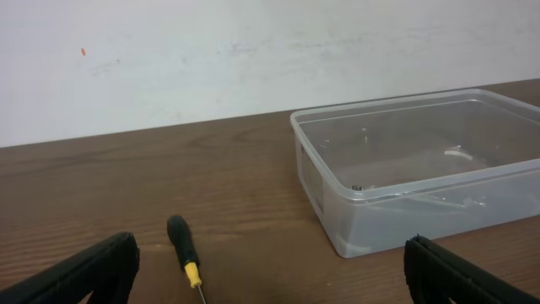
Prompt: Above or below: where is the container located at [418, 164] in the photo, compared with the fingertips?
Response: Above.

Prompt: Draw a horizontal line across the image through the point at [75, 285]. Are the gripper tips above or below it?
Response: Above.

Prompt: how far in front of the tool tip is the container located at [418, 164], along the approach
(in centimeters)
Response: Approx. 30.0 cm.

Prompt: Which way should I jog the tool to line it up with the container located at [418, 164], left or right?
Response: Right.

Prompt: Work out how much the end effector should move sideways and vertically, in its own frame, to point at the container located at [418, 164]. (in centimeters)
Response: Right by 22.7 cm, then down by 12.9 cm.

